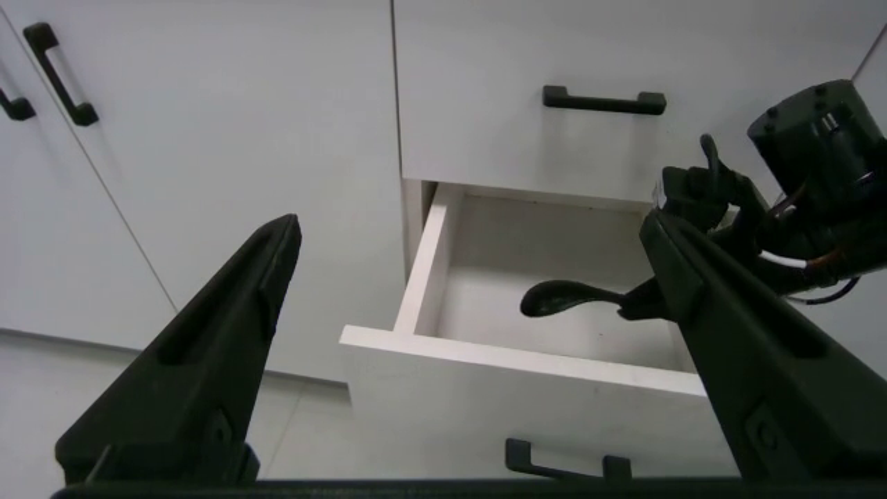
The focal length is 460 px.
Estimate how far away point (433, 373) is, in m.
0.334
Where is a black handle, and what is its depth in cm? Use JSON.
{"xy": [652, 103], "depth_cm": 37.8}
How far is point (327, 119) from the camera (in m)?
0.450
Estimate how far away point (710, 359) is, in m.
0.101
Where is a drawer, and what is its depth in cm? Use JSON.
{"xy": [574, 381], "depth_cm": 31.7}
